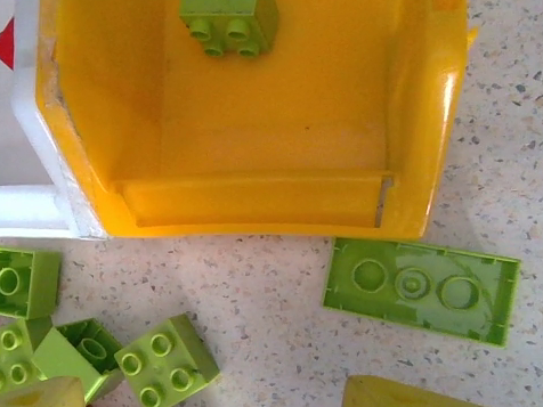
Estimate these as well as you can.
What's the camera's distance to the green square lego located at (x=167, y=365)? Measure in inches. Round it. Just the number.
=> 7
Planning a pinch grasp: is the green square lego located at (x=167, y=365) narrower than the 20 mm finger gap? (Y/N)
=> N
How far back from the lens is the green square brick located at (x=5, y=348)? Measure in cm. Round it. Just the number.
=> 21
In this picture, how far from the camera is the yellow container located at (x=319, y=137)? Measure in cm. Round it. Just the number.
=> 19
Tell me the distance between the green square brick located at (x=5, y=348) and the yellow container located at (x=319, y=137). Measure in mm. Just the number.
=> 170
